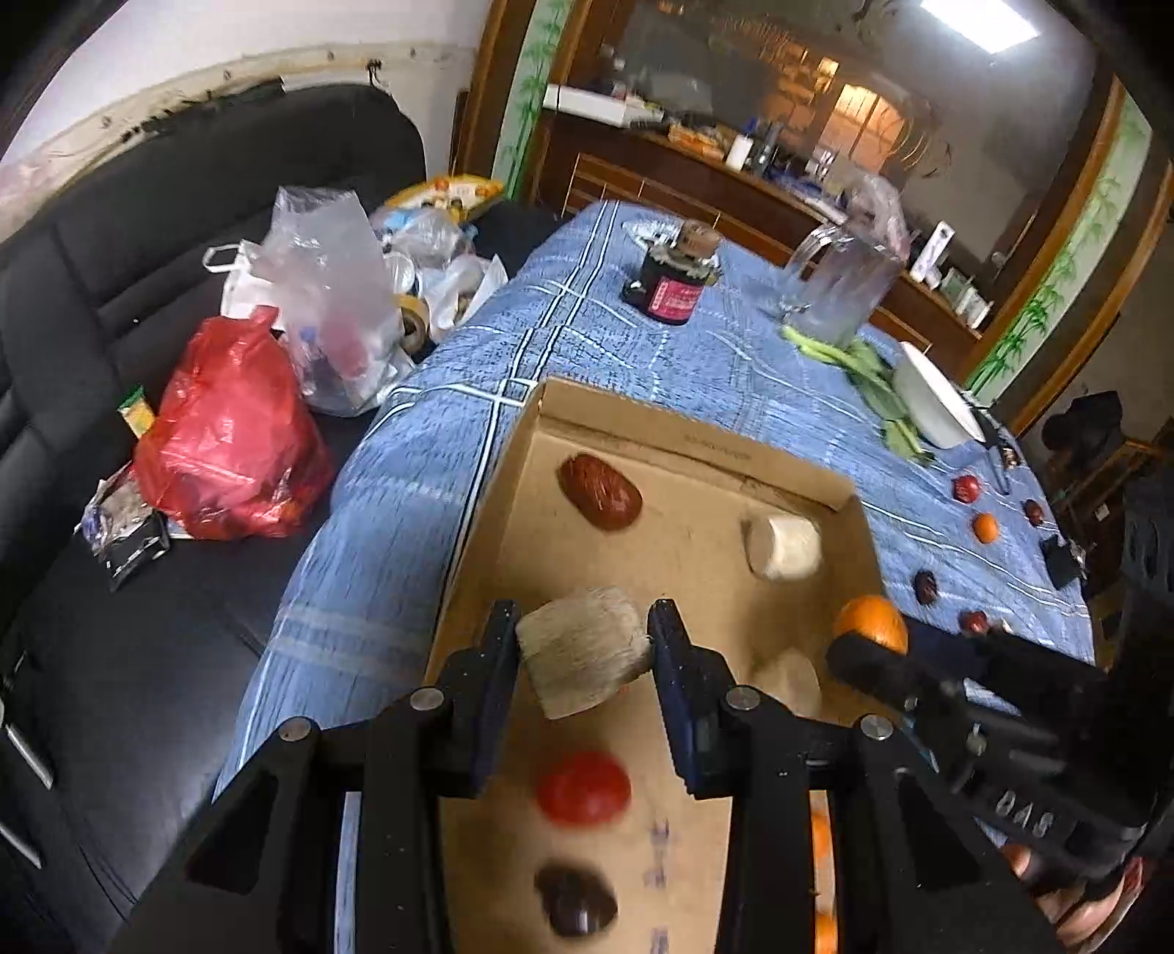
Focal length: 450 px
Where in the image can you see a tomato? [584, 787]
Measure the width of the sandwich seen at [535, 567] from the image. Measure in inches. The camera can't see the sandwich from here.
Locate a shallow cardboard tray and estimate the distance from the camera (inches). [690, 441], 9.4 inches
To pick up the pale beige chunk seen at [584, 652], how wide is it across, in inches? About 1.3 inches.
